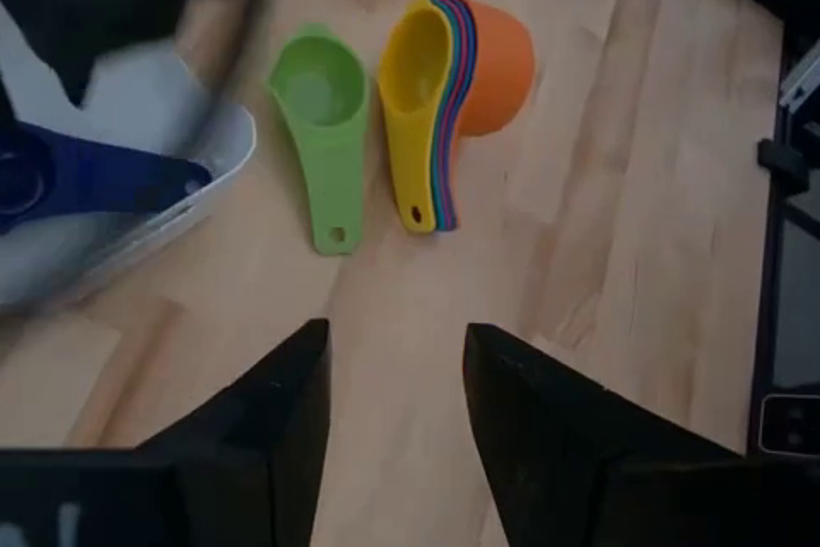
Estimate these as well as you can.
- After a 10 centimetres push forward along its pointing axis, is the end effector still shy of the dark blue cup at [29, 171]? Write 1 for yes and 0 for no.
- 1
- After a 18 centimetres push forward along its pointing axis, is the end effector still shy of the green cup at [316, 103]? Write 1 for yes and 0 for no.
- 1
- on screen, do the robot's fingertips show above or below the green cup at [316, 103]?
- below
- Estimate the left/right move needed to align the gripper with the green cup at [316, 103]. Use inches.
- left: 1.4 inches
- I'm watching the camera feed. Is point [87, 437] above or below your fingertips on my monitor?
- below
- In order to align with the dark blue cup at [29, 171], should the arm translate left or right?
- left
